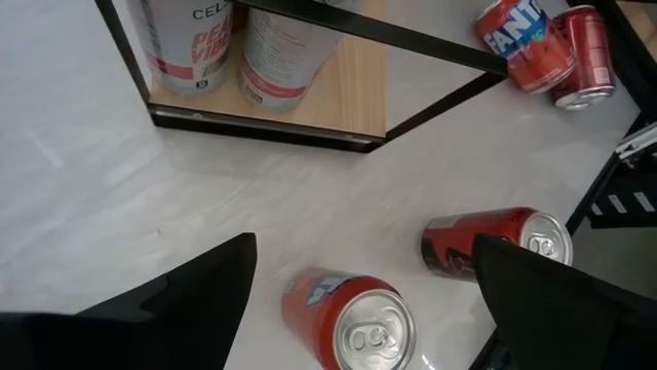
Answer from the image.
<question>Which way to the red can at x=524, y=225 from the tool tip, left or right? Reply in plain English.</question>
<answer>To center on the red can at x=524, y=225, the arm must translate right.</answer>
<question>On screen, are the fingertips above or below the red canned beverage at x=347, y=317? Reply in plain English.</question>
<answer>The fingertips appear above the red canned beverage at x=347, y=317 in the photo.</answer>
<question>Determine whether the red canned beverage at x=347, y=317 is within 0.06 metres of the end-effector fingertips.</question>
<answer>no</answer>
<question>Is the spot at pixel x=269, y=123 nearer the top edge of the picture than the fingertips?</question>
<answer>Yes.</answer>
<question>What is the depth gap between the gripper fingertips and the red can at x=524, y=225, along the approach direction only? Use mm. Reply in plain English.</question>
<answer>In the pointing direction, the distance still to close between the jaws and the red can at x=524, y=225 is 122 millimetres.</answer>
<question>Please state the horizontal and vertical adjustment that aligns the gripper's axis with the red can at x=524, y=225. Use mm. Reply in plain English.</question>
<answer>To center the red can at x=524, y=225 on the tool axis, the gripper moves 131 millimetres to the right and 53 millimetres down.</answer>
